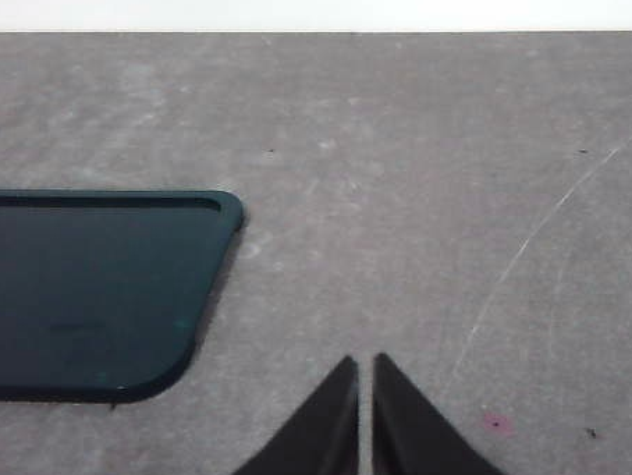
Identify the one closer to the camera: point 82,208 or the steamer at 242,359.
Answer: No steamer in view, so I can't say.
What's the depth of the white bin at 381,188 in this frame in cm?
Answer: I can't tell, because I don't see any white bin.
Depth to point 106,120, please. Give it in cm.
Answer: 51.6 cm
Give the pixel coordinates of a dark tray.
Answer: 52,290
